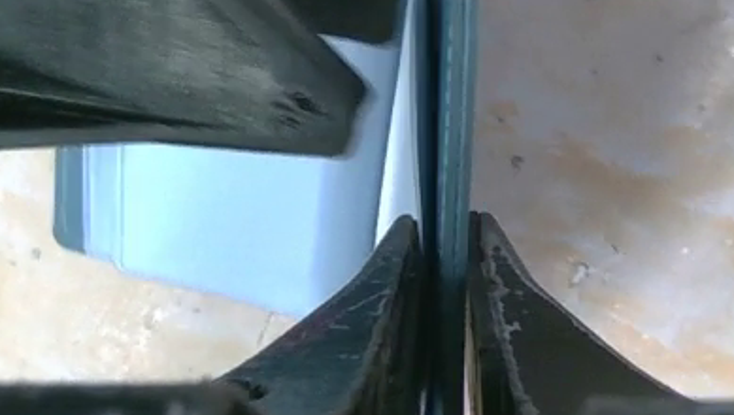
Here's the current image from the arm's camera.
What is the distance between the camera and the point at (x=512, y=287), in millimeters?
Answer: About 106 mm
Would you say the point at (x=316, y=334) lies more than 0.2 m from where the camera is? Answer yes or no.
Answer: No
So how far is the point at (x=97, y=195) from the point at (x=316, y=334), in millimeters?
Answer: About 137 mm
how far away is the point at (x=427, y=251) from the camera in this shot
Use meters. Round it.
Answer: About 0.13 m
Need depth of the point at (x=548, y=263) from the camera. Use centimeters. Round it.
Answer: About 19 cm
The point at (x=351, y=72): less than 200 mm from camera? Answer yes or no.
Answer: Yes
